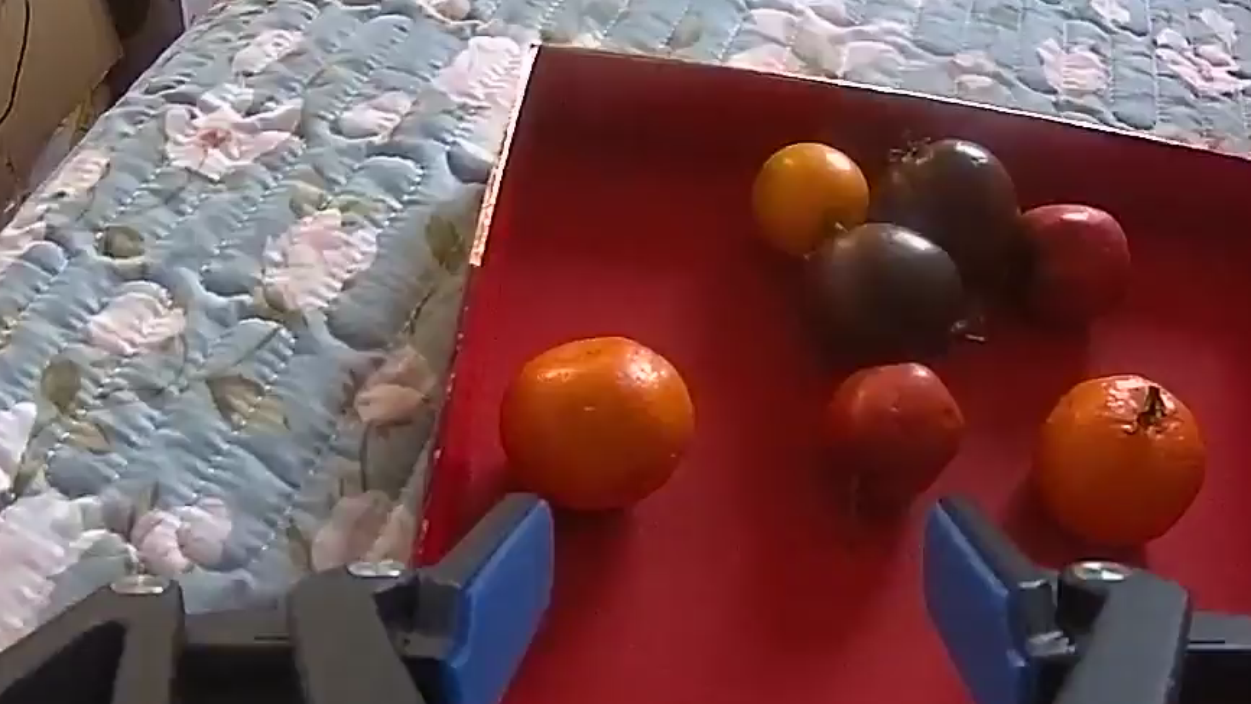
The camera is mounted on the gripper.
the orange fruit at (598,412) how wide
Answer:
0.039 metres
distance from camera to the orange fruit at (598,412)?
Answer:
0.206 metres
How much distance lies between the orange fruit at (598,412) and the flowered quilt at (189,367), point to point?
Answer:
0.102 metres
